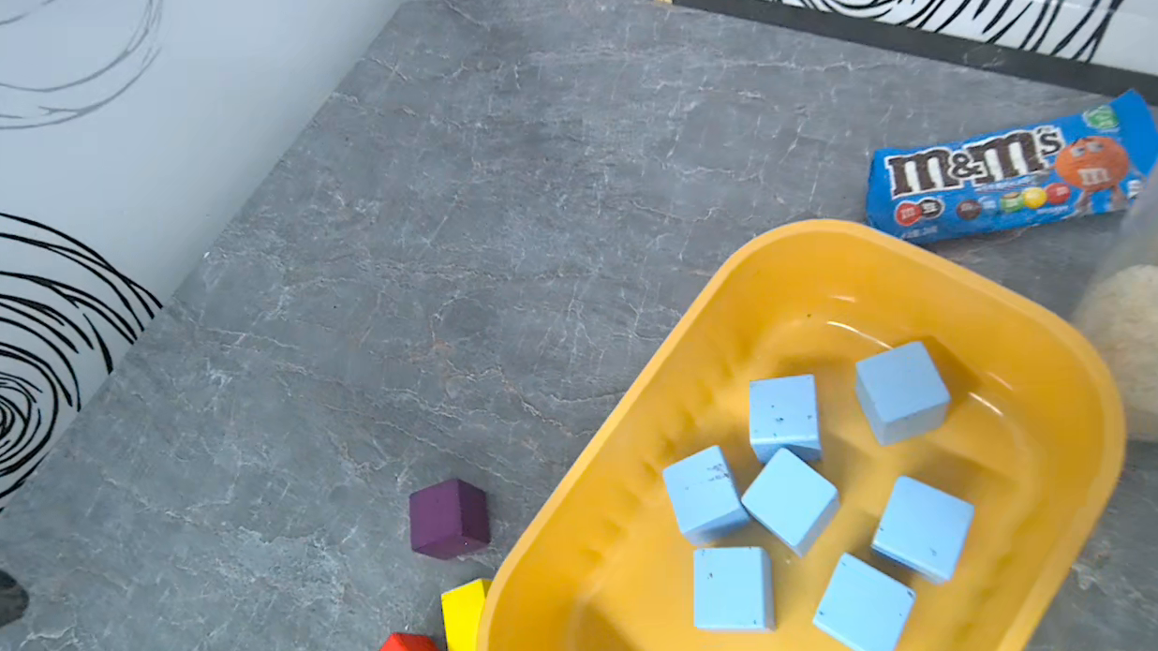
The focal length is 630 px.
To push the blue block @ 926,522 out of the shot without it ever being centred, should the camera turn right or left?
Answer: left
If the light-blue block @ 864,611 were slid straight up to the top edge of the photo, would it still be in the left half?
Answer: no
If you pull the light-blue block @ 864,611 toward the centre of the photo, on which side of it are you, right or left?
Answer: left
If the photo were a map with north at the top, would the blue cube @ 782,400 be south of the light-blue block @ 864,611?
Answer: no
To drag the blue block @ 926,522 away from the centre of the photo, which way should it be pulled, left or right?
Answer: right
